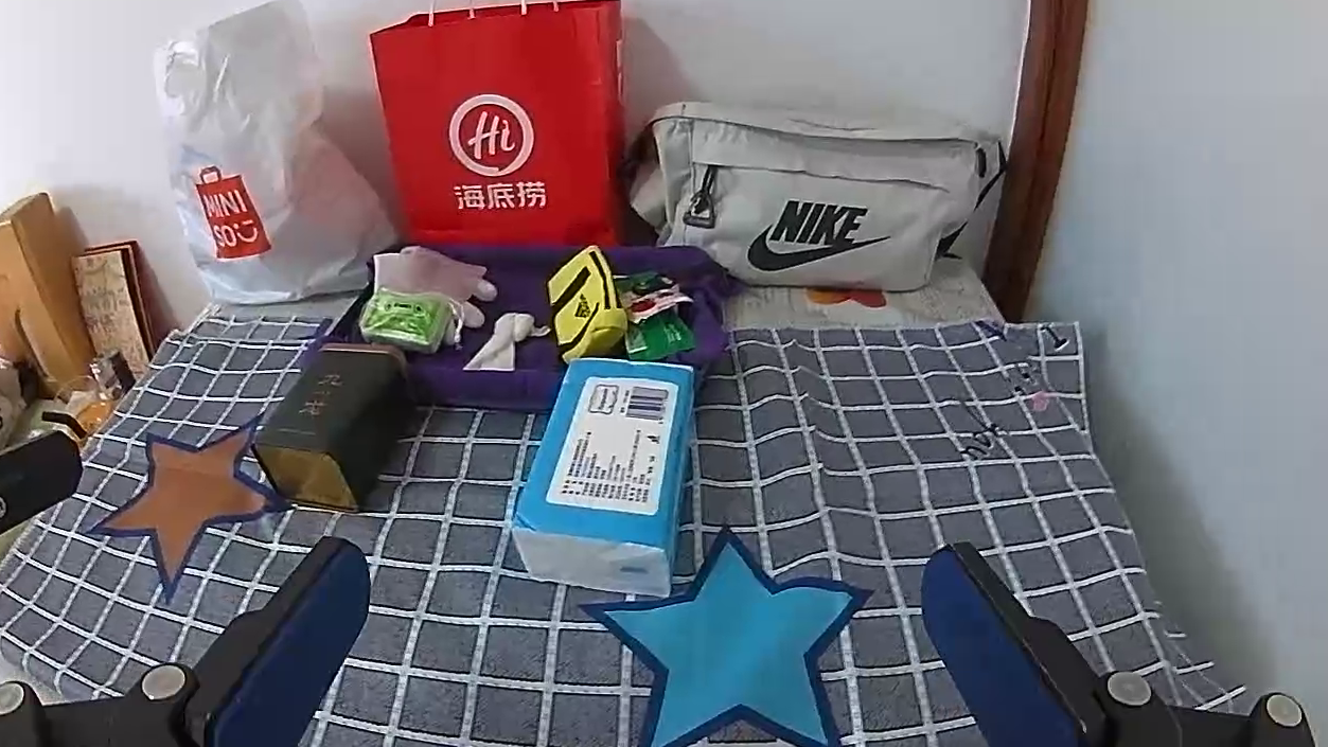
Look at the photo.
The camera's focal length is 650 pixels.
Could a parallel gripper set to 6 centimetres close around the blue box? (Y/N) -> N
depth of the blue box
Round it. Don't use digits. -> thirty-seven centimetres
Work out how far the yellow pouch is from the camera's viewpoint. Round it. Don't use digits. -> fifty-five centimetres
